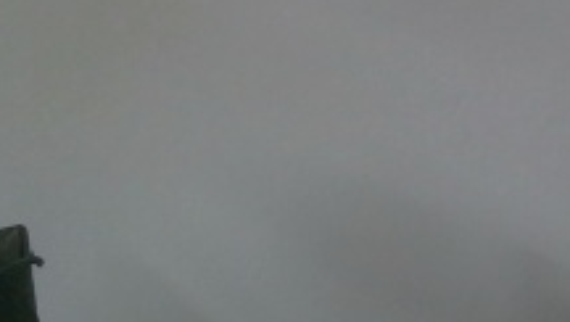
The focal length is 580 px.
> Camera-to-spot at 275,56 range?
7.8 inches, roughly.
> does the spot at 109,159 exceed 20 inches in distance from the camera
No.
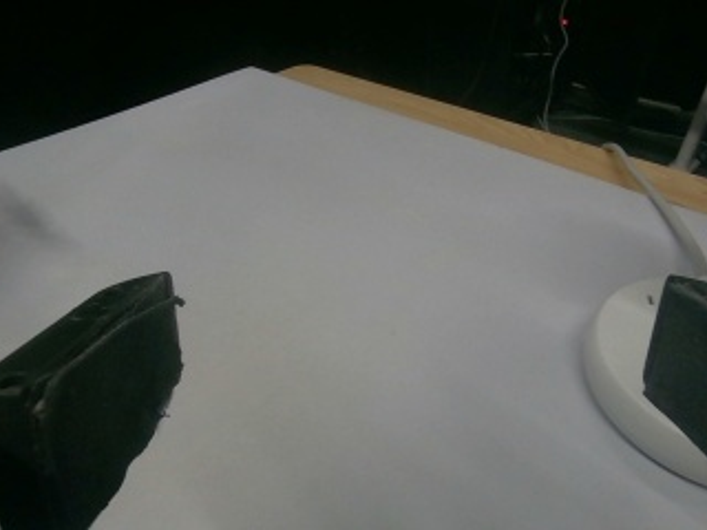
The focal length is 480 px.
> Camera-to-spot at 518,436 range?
9.1 inches, roughly.
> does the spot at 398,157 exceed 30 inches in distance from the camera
No.
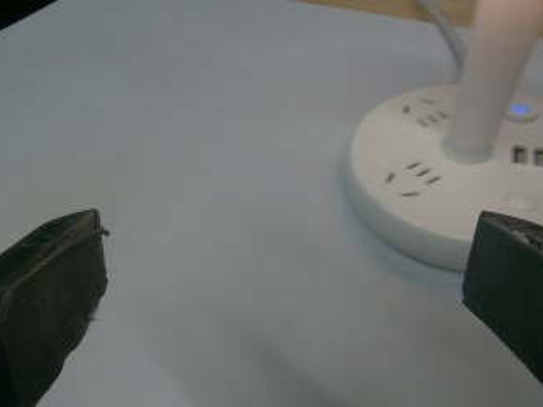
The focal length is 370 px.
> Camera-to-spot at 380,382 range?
6.2 inches, roughly.
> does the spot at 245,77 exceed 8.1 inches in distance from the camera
Yes.
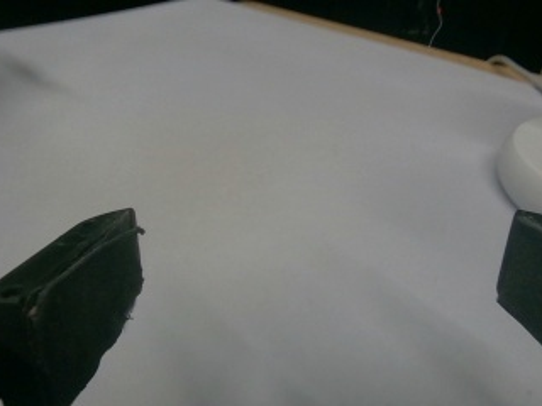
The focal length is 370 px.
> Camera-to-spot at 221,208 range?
8.6 inches, roughly.
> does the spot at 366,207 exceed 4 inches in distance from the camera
Yes.
